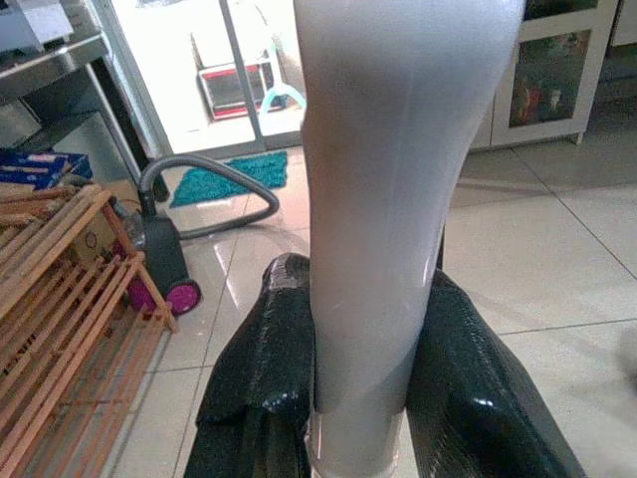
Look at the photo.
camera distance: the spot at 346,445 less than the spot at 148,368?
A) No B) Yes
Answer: B
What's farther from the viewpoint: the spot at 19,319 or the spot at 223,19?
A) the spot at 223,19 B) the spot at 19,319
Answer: A
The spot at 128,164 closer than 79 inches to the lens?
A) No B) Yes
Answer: B
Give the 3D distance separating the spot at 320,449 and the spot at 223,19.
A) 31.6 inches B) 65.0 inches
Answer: B
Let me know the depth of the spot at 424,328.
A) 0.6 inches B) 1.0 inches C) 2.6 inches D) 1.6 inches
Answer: C
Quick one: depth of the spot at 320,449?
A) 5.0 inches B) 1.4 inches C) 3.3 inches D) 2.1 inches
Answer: C
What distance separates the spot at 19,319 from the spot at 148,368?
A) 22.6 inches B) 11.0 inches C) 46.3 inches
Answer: B
